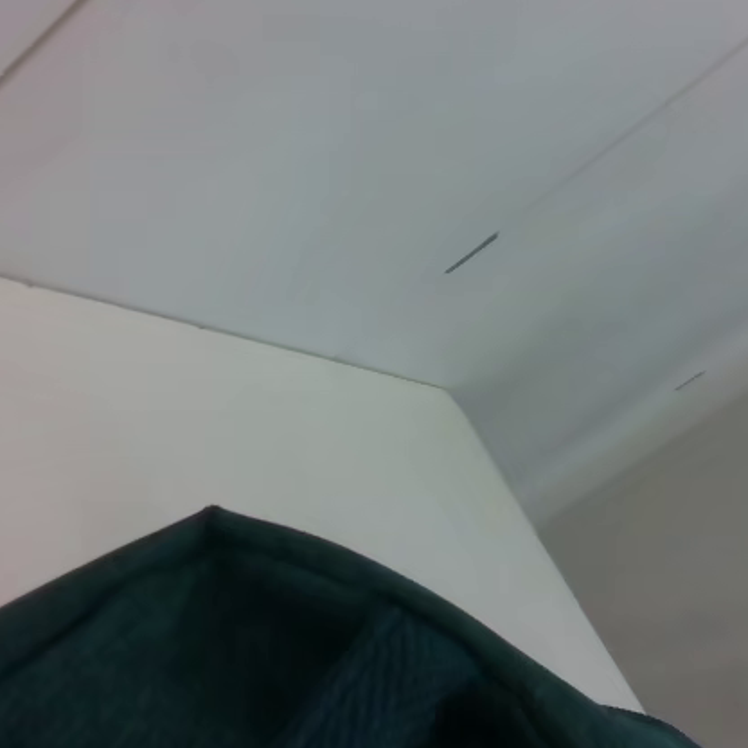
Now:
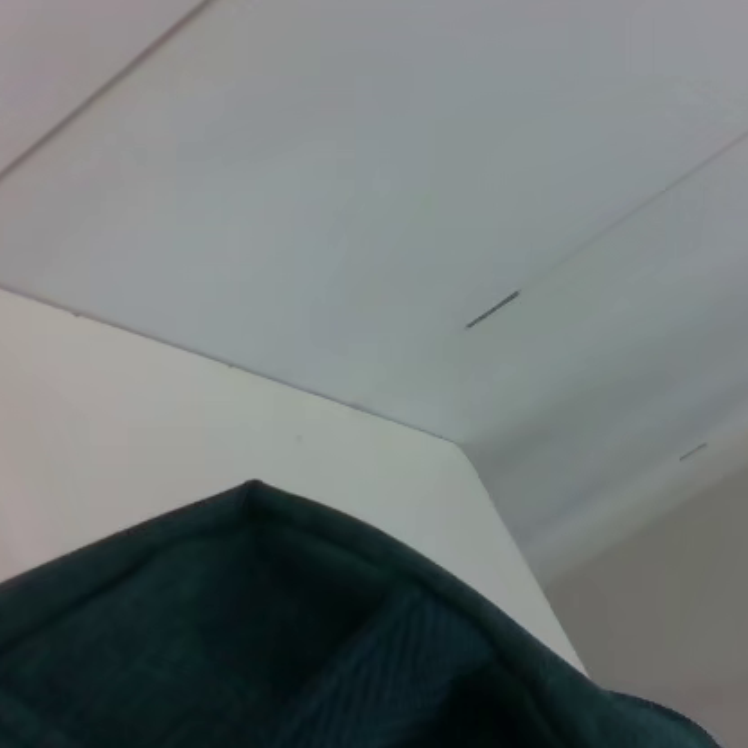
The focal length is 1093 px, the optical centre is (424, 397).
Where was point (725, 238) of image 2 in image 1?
[709, 164]
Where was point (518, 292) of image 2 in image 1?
[497, 233]
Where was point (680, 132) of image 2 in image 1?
[656, 57]
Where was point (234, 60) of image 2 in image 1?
[174, 8]
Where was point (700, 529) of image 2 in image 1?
[697, 457]
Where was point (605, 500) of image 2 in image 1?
[599, 435]
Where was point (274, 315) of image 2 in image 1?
[243, 273]
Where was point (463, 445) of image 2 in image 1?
[450, 389]
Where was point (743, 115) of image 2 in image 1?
[722, 36]
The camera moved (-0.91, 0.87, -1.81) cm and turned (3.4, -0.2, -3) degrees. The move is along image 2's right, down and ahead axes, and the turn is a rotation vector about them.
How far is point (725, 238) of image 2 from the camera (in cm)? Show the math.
Same point in image 1: (709, 164)
Lens distortion: small
Corrected for the turn = (709, 164) rotated by (-3.4, 0.2, 3) degrees = (720, 246)
Parallax in y = 246 - 238 = 8 px, too small to triangulate
Depth by eye ≈ 79.1 cm
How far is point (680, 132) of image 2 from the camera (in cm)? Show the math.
Same point in image 1: (656, 57)
Lens distortion: small
Corrected for the turn = (656, 57) rotated by (-3.4, 0.2, 3) degrees = (672, 139)
Parallax in x = 672 - 680 = -8 px, too small to triangulate
Depth by eye ≈ 62.1 cm
